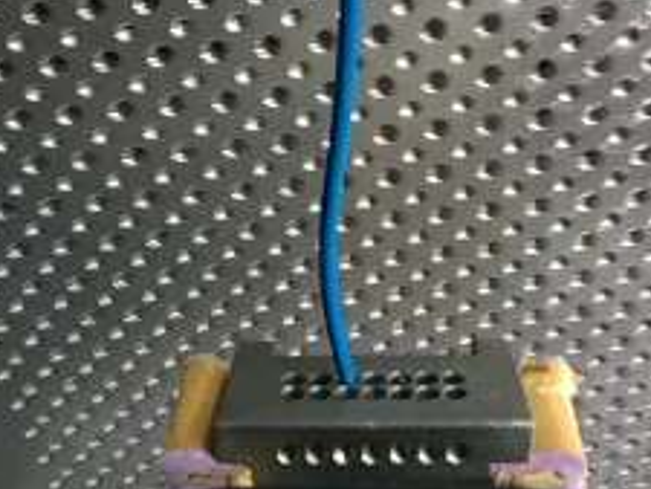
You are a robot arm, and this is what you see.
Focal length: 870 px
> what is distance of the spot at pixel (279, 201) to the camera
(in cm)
35.9 cm
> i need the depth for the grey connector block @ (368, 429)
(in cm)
11.0 cm
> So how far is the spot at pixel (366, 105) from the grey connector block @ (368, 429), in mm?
236 mm
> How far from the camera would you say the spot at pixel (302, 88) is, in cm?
32.9 cm
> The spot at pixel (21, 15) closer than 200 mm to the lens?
No
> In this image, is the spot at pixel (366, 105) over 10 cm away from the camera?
Yes
